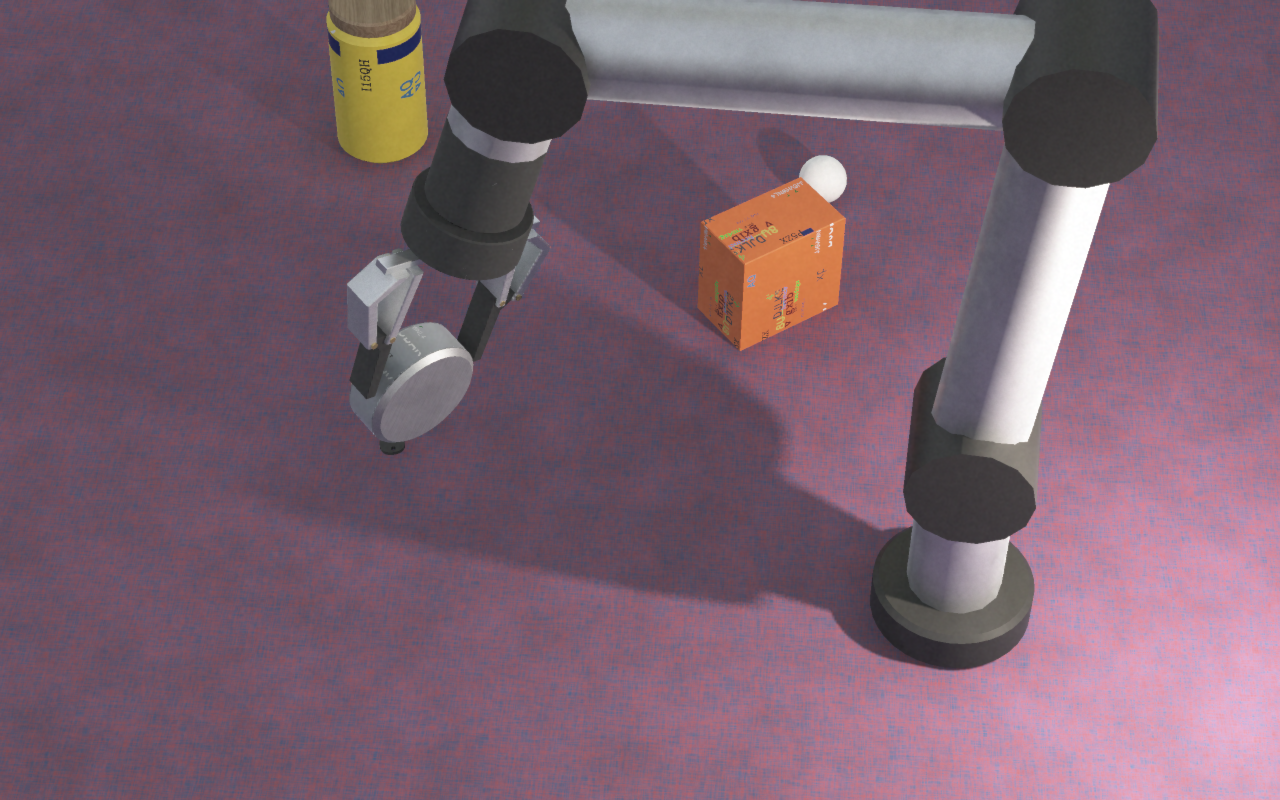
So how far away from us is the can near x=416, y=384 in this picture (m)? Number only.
1.71

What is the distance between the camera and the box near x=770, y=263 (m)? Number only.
1.95

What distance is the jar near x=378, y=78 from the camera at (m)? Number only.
2.08

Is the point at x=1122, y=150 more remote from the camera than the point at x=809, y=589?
No

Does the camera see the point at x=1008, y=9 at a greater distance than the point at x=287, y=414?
Yes

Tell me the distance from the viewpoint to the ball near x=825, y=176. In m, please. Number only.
2.10

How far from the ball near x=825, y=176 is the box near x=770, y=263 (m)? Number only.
0.17

